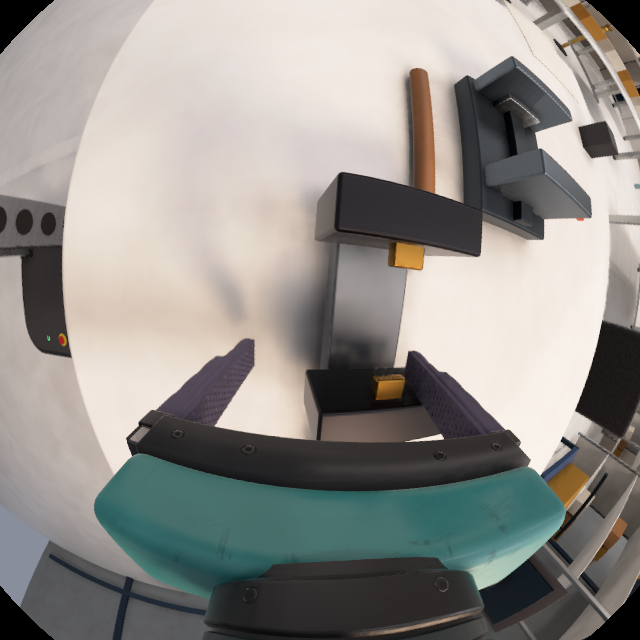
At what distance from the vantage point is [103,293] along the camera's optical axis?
0.649 ft

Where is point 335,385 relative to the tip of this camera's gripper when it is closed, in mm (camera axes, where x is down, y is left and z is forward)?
(19, -3, -13)

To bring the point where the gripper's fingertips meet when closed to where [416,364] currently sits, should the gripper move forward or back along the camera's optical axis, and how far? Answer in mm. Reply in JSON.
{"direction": "back", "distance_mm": 26}

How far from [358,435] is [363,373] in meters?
0.067

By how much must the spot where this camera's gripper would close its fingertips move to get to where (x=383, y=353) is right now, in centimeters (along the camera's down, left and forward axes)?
(0.0, -5.1, 2.8)

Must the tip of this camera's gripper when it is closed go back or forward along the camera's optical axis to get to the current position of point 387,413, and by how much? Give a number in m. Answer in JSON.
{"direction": "back", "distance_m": 0.043}

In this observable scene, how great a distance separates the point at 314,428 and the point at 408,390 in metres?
0.081

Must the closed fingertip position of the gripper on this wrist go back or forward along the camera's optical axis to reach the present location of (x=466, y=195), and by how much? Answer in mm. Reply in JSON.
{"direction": "forward", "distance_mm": 31}

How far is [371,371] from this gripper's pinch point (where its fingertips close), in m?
0.045

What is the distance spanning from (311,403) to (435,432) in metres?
0.106

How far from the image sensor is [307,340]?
0.821ft

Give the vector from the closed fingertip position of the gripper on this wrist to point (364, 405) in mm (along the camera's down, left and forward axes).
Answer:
(27, -22, -40)

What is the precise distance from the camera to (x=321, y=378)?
20.4 cm

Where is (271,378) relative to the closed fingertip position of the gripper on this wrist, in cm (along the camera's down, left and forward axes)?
(2.8, 6.0, 4.7)

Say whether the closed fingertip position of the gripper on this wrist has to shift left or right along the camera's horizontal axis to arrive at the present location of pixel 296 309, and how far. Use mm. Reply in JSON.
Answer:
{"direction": "left", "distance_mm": 32}

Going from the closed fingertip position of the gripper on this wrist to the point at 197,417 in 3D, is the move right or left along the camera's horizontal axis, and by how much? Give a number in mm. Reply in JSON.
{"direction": "left", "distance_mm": 66}

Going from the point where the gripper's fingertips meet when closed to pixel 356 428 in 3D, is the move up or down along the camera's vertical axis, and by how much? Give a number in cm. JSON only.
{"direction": "down", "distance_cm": 4.2}

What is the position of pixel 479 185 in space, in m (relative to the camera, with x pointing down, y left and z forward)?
(-0.151, -0.179, 0.213)

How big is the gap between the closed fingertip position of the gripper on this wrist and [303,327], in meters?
0.054

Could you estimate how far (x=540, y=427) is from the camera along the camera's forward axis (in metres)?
0.415
